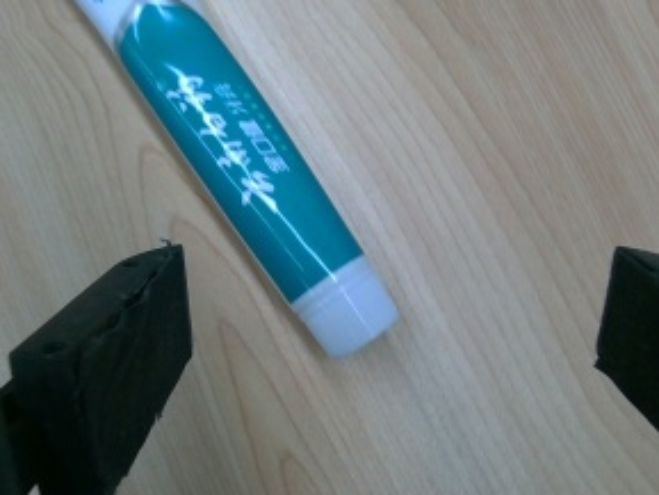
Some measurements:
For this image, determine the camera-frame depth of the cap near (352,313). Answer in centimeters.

15.1 cm

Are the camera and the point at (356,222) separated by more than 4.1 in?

Yes

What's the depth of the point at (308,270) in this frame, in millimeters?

152 mm

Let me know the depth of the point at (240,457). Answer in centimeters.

16.6 cm

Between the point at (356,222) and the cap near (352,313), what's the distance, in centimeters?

4.2 cm

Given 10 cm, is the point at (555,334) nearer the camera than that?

No

